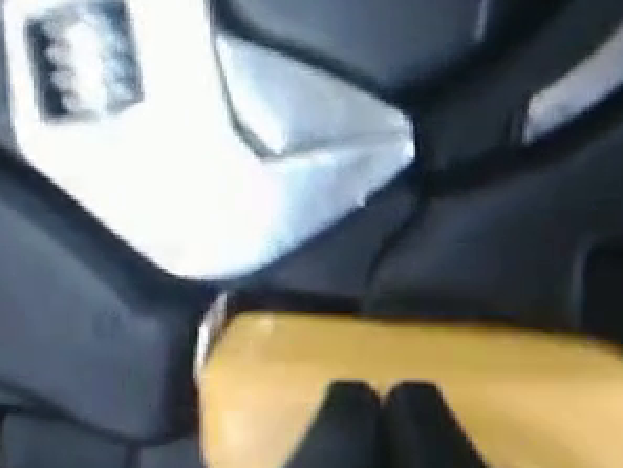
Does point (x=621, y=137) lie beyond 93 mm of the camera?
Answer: yep
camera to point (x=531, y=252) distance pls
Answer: 135 mm
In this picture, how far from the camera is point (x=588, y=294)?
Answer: 136 mm
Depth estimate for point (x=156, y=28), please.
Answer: 140 mm
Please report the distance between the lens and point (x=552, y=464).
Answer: 123 mm
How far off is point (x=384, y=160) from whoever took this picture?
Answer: 137 mm
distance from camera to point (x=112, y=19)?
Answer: 141 mm
